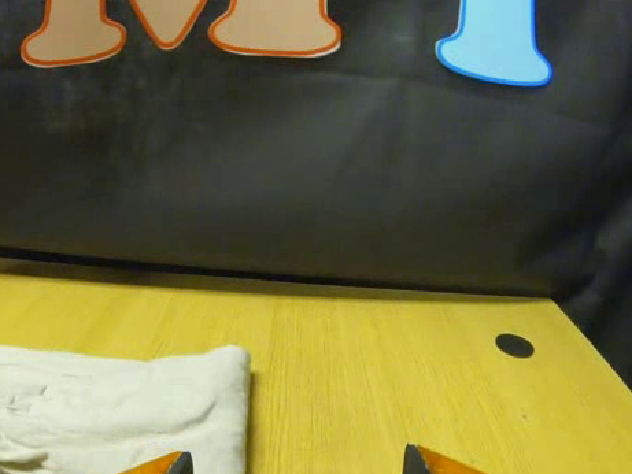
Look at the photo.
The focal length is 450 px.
* **depth order the point at column 92, row 403 vs the point at column 248, row 36 - farther:** The point at column 248, row 36.
* **the point at column 369, row 407 camera distance:** 423 mm.
* **range the point at column 92, row 403 to the point at column 365, row 354:** 328 mm.
* **distant one of the point at column 425, row 315, the point at column 43, row 23:** The point at column 425, row 315.
* **measured depth of the point at column 292, row 259:** 625 mm.
